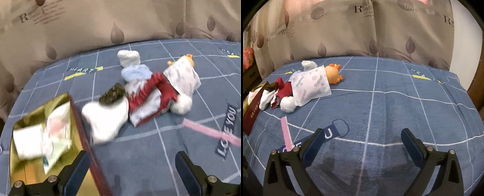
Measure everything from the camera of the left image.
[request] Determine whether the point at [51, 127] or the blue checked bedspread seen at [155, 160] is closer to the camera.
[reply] The blue checked bedspread seen at [155, 160].
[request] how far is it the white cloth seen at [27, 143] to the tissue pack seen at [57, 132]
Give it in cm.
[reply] Roughly 9.6 cm.
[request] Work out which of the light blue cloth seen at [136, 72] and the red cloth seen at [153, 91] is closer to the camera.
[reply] The red cloth.
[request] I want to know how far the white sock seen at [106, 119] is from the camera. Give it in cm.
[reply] Roughly 21.9 cm.
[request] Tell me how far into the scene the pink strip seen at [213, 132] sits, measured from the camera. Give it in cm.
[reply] Roughly 19.2 cm.
